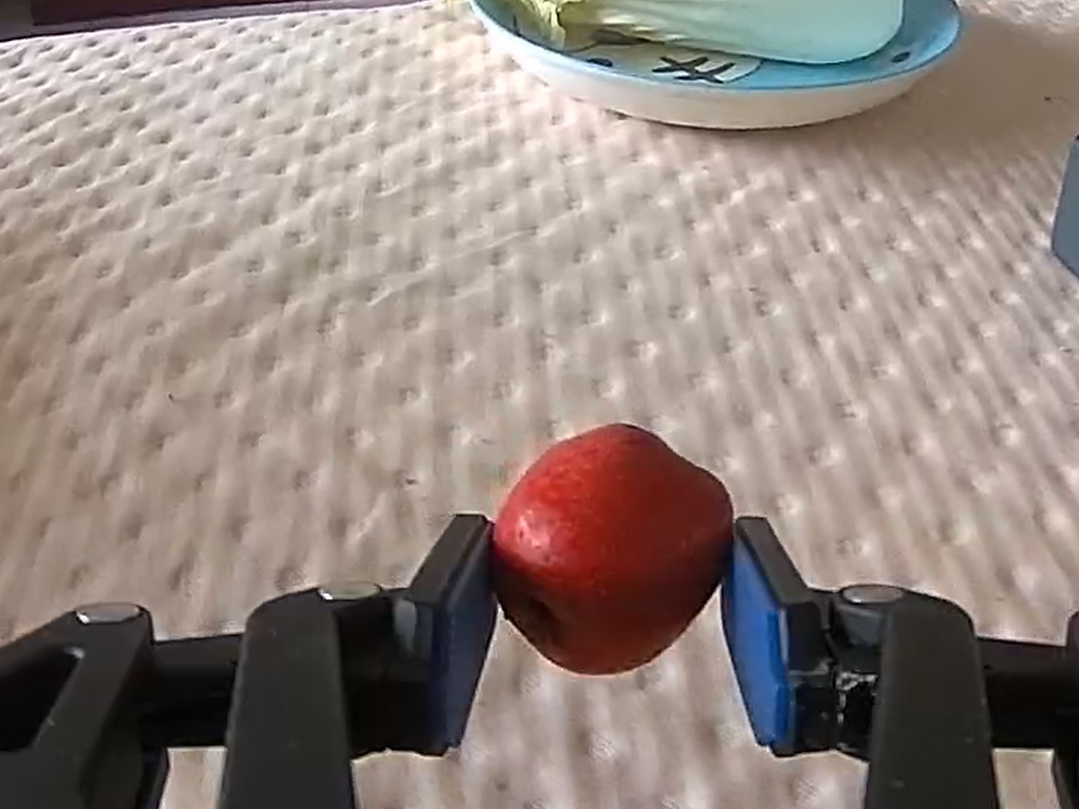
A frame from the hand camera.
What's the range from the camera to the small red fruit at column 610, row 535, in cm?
Close to 13.6 centimetres.
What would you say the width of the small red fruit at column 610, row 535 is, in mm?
I'd estimate 29 millimetres.
